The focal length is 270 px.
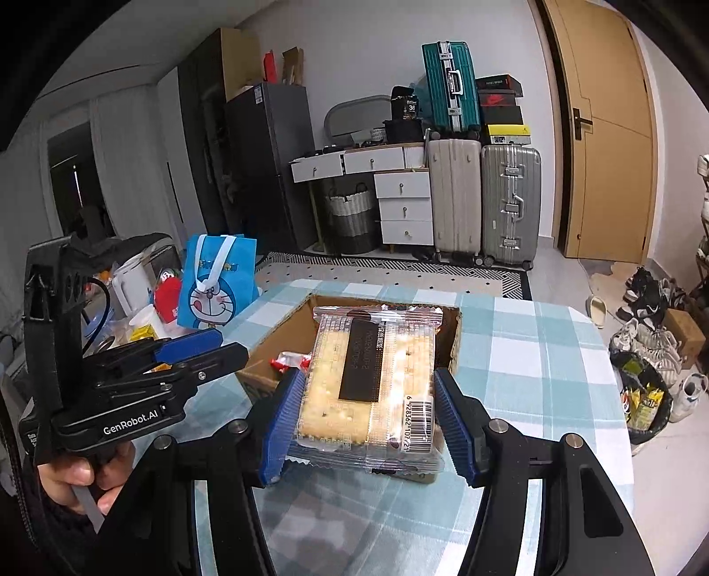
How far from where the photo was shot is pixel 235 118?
1.78m

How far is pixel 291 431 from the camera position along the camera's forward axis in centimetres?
8.9

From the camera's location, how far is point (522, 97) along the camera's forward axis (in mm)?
1307

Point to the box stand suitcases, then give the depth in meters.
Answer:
(510,199), 1.407 meters

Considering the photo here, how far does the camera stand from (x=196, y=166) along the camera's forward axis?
2353mm

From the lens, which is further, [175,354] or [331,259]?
[331,259]

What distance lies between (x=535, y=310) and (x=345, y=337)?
1.551 feet

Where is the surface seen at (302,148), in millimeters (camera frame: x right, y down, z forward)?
(-571, -1396, 2062)

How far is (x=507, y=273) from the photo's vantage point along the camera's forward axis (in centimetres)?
161.0

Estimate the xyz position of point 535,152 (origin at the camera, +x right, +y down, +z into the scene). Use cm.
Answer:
(99.3, -91.2, 119.0)

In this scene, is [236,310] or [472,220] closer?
[236,310]

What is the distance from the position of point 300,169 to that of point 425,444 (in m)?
2.16

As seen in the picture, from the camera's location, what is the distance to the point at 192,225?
9.386 ft

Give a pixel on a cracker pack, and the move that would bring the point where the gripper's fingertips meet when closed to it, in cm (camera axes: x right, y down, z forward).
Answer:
[368,376], offset (-0.1, -0.6, -1.2)

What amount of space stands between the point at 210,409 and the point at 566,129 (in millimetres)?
2399

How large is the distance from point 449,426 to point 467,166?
1.72 metres

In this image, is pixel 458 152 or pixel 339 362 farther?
pixel 458 152

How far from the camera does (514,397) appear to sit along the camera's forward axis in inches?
12.33

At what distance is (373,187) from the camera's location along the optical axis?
1952 millimetres
